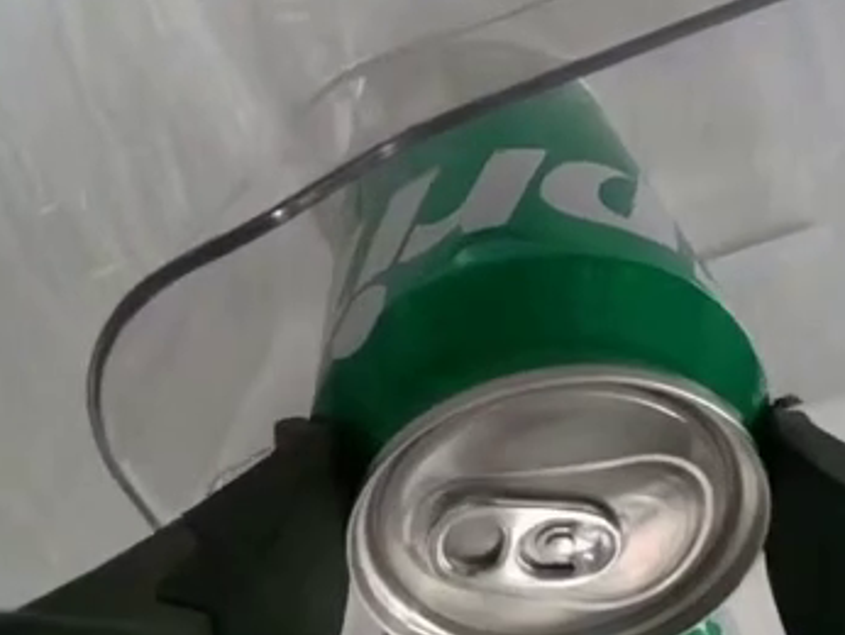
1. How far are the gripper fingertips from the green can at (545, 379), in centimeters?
approximately 2.3 centimeters
